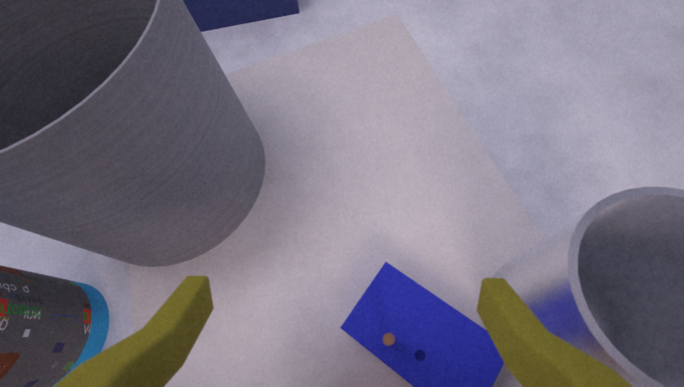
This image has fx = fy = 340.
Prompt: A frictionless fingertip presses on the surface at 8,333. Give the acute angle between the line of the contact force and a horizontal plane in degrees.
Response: approx. 0 deg

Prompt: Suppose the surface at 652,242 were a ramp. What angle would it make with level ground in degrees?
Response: approx. 90 deg

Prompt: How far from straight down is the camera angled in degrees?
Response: approx. 25 deg

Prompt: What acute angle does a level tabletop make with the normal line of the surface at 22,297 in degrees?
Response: approx. 0 deg

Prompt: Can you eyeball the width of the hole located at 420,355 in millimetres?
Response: approx. 5 millimeters

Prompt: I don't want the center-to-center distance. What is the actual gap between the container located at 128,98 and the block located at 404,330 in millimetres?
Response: approx. 98 millimeters

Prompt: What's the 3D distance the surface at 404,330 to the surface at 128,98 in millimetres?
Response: approx. 162 millimeters

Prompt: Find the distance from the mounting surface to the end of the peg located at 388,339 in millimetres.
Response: approx. 37 millimeters

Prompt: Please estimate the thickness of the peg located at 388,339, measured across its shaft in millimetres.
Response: approx. 5 millimeters

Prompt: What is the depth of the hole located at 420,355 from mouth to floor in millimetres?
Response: approx. 4 millimeters

